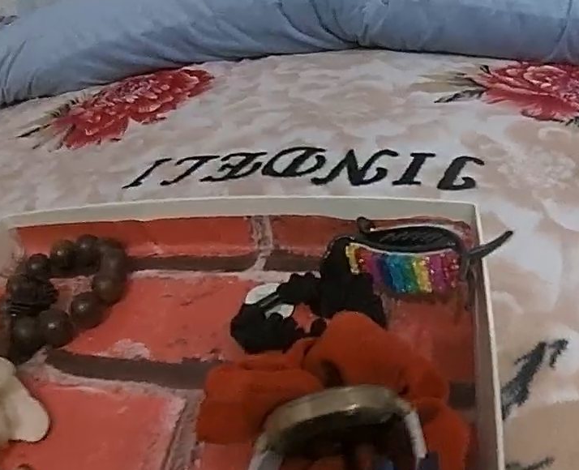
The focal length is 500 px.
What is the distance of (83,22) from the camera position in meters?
0.798

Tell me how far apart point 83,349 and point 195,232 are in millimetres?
97

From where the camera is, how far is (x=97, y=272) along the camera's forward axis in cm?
28.3

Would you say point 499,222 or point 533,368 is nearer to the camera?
point 533,368

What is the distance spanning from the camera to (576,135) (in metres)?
0.356

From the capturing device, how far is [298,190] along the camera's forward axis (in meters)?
0.349

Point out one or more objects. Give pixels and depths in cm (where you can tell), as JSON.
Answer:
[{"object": "orange scrunchie", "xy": [333, 365], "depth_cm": 16.7}, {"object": "rainbow band", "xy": [406, 272]}, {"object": "beige-band watch", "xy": [333, 410]}]

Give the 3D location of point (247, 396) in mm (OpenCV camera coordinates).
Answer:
(-15, 54, 164)

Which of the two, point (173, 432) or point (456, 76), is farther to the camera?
point (456, 76)

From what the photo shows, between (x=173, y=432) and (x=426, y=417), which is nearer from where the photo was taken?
(x=426, y=417)

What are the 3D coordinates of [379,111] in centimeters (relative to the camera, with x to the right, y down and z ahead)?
(8.0, -11.8, 45.7)

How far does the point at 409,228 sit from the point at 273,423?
0.416 feet

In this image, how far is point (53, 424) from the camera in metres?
0.211

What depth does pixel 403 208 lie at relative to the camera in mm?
263

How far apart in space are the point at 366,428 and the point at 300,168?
0.255 meters

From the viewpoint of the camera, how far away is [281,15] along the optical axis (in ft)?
2.202

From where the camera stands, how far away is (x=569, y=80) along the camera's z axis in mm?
515

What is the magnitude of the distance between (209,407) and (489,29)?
1.948 ft
